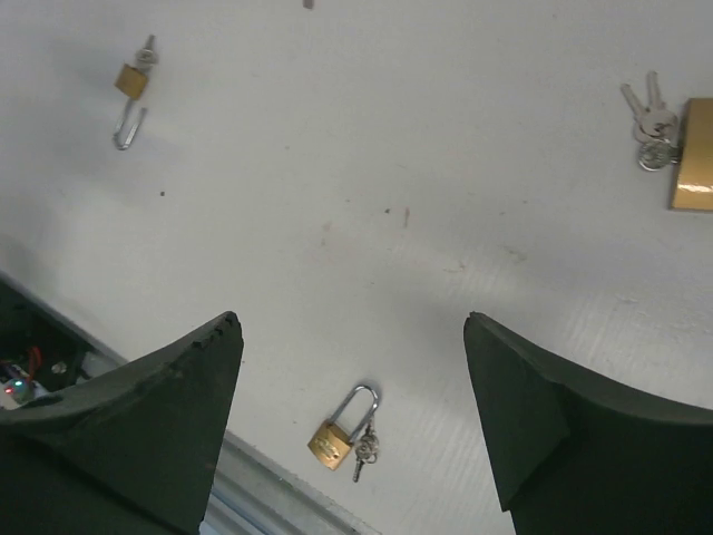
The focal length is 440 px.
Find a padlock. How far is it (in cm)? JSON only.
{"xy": [330, 445], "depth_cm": 33.7}
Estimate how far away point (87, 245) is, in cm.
46.6
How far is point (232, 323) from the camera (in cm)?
13.7
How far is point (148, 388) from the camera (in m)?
0.08
